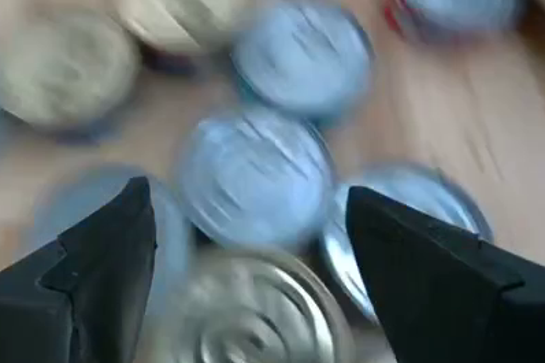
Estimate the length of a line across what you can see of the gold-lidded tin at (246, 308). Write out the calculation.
Physical size ≈ 7.6 cm
Edge pixels: (171, 308), (340, 308)
Size in pixels = 340 − 171 = 169 px
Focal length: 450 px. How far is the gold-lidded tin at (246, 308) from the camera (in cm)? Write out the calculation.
Distance = focal length × physical size ÷ size in pixels = 450 × 7.6 ÷ 169 = 20.2 cm
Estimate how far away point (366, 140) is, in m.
0.282
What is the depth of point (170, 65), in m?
0.279
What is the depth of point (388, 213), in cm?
8.7
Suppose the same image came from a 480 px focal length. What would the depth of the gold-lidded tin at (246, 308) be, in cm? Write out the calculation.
Distance = focal length × physical size ÷ size in pixels = 480 × 7.6 ÷ 169 = 21.6 cm
